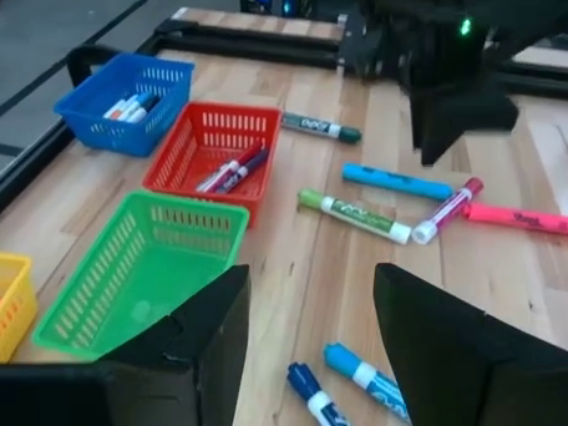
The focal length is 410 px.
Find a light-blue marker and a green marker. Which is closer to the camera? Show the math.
Light-blue marker: at (358, 173), depth ≈ 45.9 cm
Green marker: at (344, 211), depth ≈ 41.6 cm
Compare the depths: 41.6 < 45.9
Closer: green marker
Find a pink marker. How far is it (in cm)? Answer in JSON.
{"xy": [452, 208], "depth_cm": 42.0}
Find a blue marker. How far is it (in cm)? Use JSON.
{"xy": [314, 395], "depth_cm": 28.5}
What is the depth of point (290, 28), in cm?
75.8
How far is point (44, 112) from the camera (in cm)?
212.3
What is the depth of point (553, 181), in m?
0.477
